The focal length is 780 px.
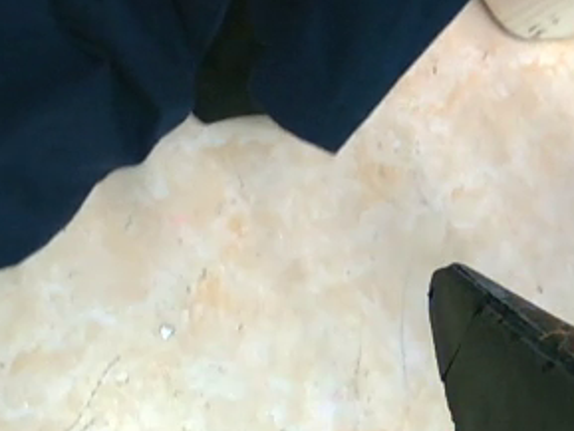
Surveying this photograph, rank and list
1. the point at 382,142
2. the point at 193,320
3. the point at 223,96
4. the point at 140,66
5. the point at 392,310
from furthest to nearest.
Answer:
the point at 382,142
the point at 392,310
the point at 223,96
the point at 193,320
the point at 140,66

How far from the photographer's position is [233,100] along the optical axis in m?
0.486

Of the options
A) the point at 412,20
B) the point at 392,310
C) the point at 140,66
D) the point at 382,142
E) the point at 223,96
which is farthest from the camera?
the point at 382,142

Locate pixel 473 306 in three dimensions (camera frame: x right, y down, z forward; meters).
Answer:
(0.030, 0.015, 0.130)

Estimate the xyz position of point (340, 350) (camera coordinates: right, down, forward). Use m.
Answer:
(0.032, 0.084, 0.494)

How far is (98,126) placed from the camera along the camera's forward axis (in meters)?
0.400

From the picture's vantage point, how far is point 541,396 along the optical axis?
0.106 meters

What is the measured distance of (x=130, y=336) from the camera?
419 millimetres

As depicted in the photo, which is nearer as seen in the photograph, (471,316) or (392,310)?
(471,316)

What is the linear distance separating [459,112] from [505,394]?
54.4 cm

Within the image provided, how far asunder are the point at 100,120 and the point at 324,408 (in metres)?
0.217

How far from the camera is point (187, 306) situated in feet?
1.460

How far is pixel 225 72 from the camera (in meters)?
0.470

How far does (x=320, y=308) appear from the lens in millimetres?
497

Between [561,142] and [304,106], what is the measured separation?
1.474ft

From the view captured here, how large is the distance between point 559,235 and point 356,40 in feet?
1.350

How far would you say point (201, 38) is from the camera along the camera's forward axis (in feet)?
1.349

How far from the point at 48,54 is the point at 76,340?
15.0 centimetres

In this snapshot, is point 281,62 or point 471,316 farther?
point 281,62

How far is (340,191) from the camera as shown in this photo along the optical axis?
0.539 m

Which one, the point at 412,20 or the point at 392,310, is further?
the point at 392,310

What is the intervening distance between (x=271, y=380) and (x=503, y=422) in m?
0.350

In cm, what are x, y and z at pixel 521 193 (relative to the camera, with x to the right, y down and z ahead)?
(18.6, -1.8, 64.6)
